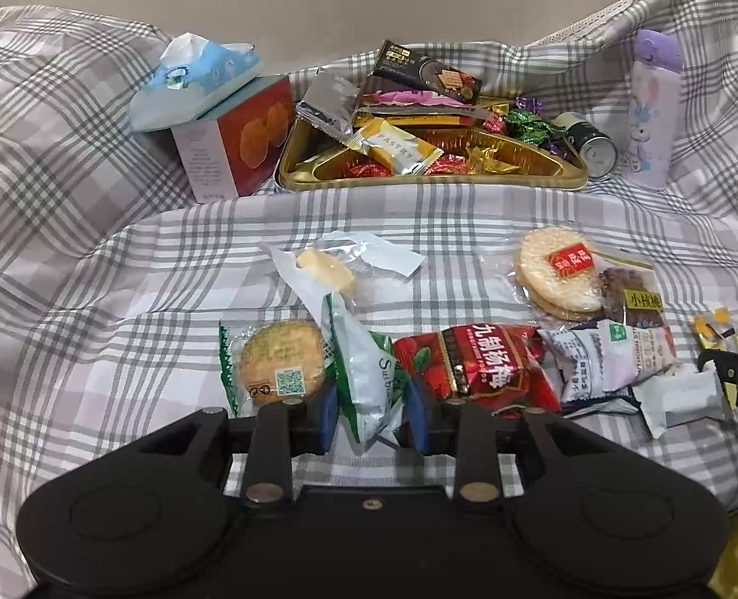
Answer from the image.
> At what distance from the camera does pixel x=142, y=326 appear? Reply in plain English.
I'd estimate 22.9 centimetres.
> Is pixel x=623, y=145 or pixel x=431, y=306 the nearer one? Reply in plain English.
Pixel x=431, y=306 is closest.
> Can you tell how far pixel x=293, y=41 is from the camera? Reply in plain English.
The depth is 37.6 centimetres.
